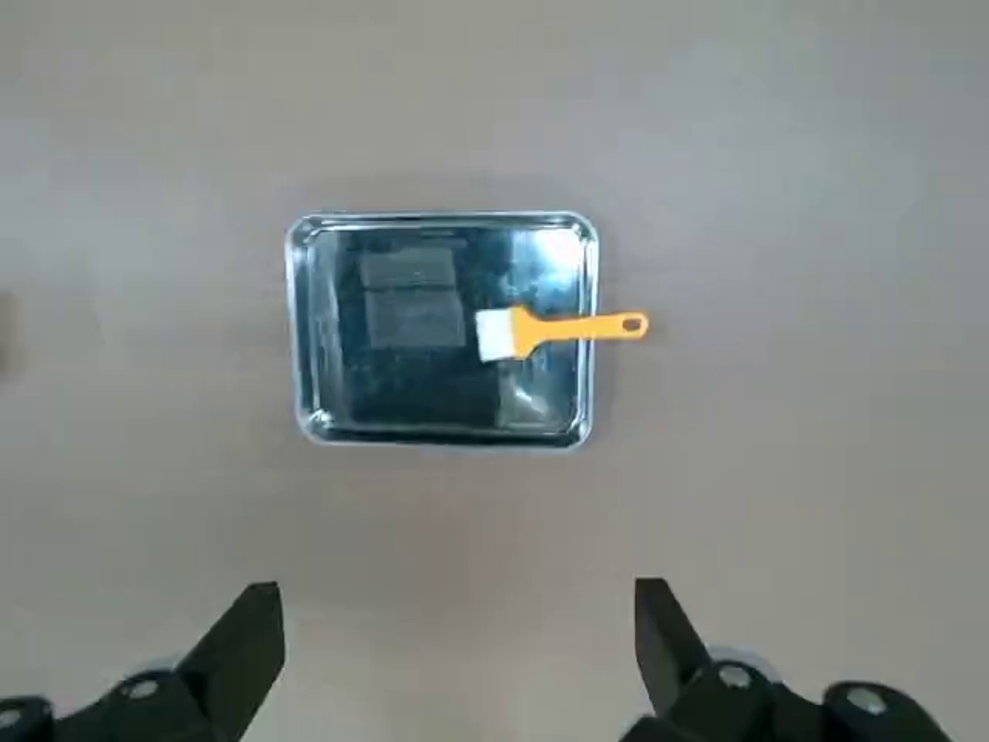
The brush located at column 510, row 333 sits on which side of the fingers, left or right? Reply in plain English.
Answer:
Relative to my fingers, the brush located at column 510, row 333 is on my right.
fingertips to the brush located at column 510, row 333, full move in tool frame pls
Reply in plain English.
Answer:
The fingertips will meet the brush located at column 510, row 333 after a gripper-frame move of 2.0 cm right, 4.7 cm up and 37.9 cm forward.
